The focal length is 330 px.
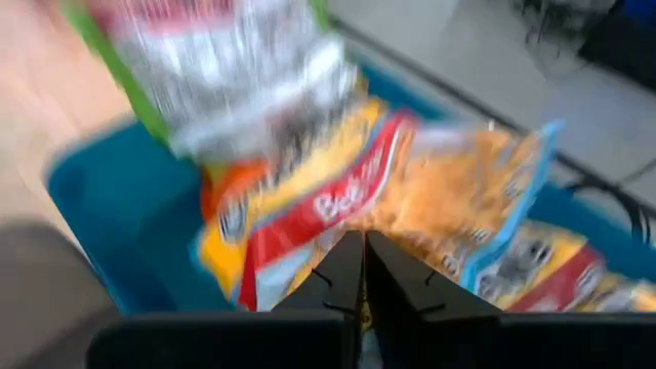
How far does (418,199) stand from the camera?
0.428 feet

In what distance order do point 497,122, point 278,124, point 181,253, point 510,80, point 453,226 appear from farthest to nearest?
point 510,80
point 497,122
point 181,253
point 278,124
point 453,226

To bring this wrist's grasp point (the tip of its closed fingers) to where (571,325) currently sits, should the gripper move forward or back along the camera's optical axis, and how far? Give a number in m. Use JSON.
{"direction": "back", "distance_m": 0.075}

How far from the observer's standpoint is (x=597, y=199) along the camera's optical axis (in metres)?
1.173

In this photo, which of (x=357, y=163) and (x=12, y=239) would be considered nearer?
(x=357, y=163)

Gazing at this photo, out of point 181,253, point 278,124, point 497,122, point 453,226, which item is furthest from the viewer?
point 497,122

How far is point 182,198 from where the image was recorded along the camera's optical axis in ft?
0.748

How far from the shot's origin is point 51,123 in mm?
268

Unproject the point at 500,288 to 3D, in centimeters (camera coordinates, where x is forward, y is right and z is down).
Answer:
(12.4, 6.4, 3.8)

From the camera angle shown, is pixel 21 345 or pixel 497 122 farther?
pixel 497 122

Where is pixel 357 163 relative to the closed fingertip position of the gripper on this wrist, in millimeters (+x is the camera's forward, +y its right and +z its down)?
(28, 1, -28)

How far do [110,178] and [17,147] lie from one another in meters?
0.133

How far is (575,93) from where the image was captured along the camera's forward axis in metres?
1.627

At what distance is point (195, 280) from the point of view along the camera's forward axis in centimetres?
19.9

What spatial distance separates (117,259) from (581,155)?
67.43 inches

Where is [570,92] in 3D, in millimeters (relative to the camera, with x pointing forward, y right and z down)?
(1630, 1193, -462)

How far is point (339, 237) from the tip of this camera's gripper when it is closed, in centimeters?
1.3

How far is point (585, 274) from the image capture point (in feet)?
0.414

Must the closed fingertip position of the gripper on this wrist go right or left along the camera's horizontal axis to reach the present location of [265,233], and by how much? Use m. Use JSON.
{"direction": "left", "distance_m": 0.034}

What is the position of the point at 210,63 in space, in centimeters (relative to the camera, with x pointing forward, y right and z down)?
(16.1, -5.8, -6.0)

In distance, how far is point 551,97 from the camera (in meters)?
1.605

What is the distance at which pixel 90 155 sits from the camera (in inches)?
6.95

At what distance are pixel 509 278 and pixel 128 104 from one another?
306mm

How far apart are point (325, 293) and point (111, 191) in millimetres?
180

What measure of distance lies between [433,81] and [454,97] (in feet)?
0.465

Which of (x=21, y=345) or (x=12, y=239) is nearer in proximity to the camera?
(x=21, y=345)

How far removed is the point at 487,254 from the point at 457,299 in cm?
7.3
